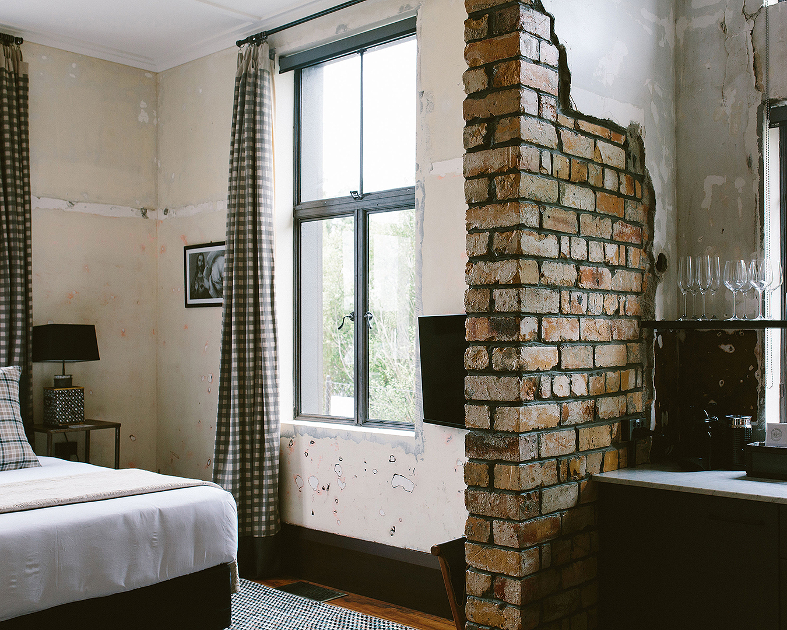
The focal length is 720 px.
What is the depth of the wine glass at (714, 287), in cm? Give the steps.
Edges: (718, 257), (711, 318)
Actual size ≈ 24.6 cm
Size in pixels = sqrt((718 - 711)^2 + (318 - 257)^2) = 61 px
Distance = focal length * actual size / size in pixels = 720 * 24.6 / 61 = 290.4 cm
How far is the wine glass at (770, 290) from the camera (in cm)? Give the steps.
Edges: (777, 260), (770, 318)
Actual size ≈ 22.0 cm
Size in pixels = sqrt((777 - 770)^2 + (318 - 260)^2) = 58 px
Distance = focal length * actual size / size in pixels = 720 * 22.0 / 58 = 273.1 cm
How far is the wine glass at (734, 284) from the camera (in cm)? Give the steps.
Edges: (733, 260), (737, 318)
Actual size ≈ 22.2 cm
Size in pixels = sqrt((737 - 733)^2 + (318 - 260)^2) = 58 px
Distance = focal length * actual size / size in pixels = 720 * 22.2 / 58 = 275.6 cm
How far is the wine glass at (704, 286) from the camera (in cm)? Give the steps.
Edges: (704, 255), (704, 318)
Actual size ≈ 24.7 cm
Size in pixels = 318 - 255 = 63 px
Distance = focal length * actual size / size in pixels = 720 * 24.7 / 63 = 282.3 cm
